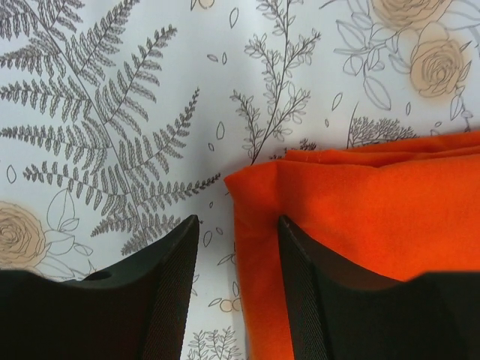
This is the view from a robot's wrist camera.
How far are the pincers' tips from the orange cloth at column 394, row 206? roughly 7.5 cm
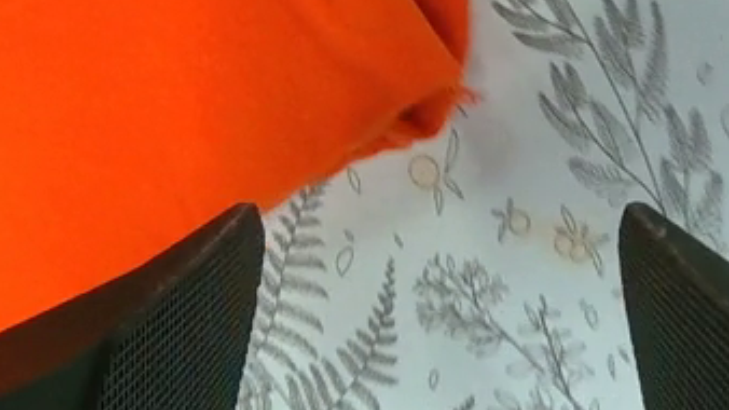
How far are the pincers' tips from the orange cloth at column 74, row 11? roughly 11.5 cm
